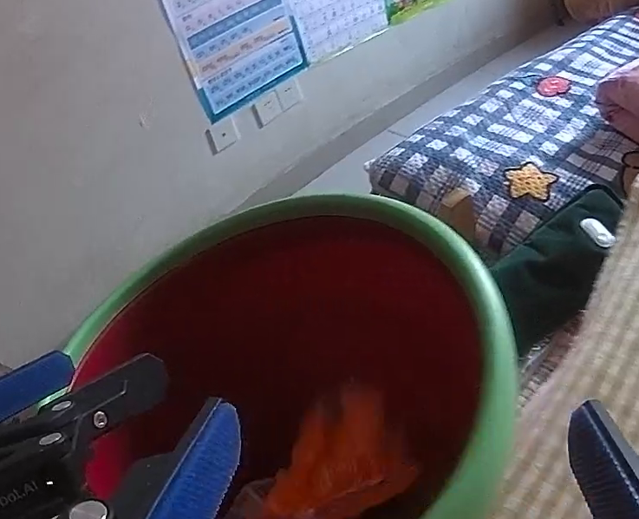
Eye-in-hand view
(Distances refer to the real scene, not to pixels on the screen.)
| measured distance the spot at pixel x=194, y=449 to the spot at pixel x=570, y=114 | 1078 mm |
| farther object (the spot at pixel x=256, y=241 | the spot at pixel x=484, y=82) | The spot at pixel x=484, y=82 |
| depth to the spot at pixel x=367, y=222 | 295 mm |
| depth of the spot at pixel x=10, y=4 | 1070 mm |
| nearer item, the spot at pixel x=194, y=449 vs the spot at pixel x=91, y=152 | The spot at pixel x=194, y=449 |
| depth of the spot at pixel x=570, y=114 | 974 mm |
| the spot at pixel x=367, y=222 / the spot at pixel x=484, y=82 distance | 2103 mm |
